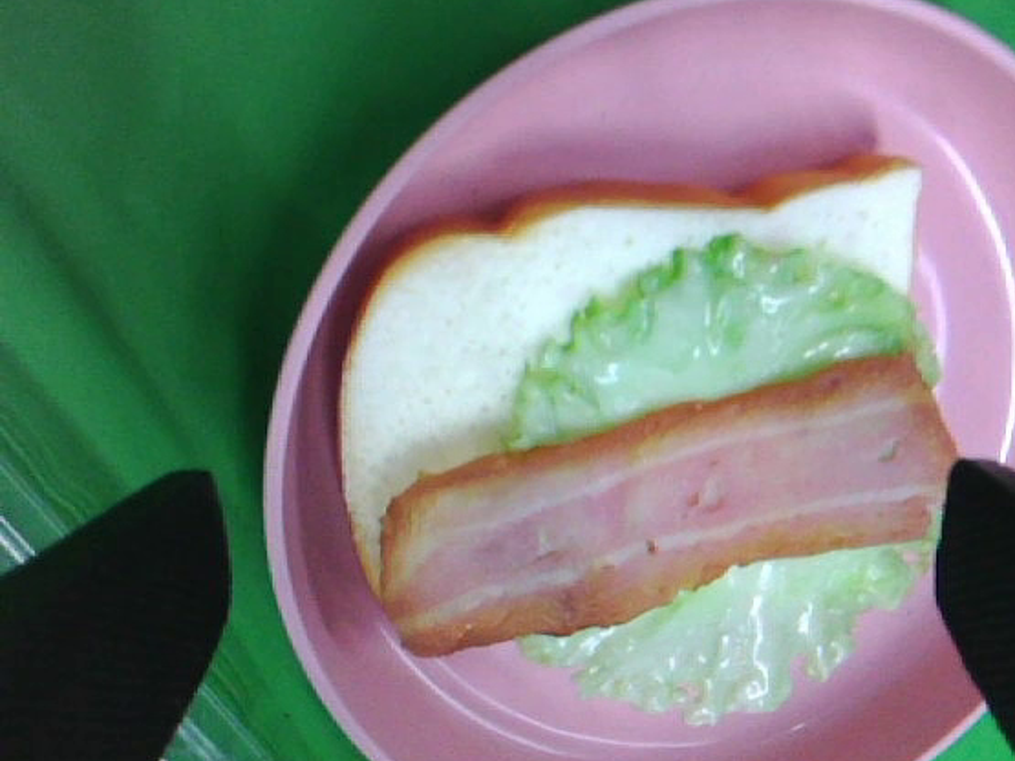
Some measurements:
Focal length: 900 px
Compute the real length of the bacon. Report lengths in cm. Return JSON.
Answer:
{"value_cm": 13.1}
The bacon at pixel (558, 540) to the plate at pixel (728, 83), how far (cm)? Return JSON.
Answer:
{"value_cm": 10.6}
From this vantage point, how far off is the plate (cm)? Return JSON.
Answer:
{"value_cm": 19.9}
